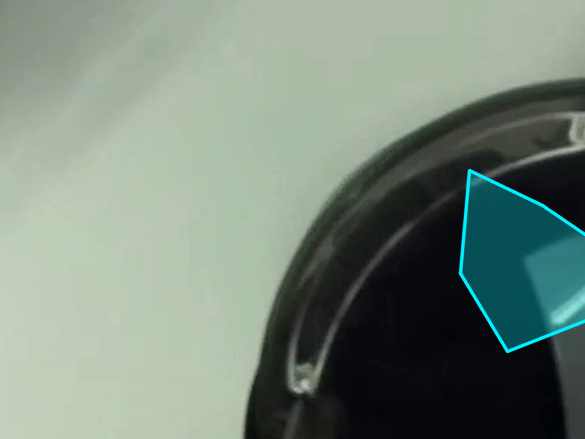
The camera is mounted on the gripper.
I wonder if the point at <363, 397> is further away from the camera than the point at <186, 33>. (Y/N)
N
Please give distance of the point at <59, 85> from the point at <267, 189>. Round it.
5 cm
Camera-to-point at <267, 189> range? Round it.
26 cm
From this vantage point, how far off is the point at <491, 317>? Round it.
17 cm
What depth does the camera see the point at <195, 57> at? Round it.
25 cm
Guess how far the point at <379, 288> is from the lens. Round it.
17 cm
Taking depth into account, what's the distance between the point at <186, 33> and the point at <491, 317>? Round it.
12 cm
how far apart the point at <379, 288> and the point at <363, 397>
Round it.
2 cm
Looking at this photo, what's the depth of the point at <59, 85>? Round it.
26 cm
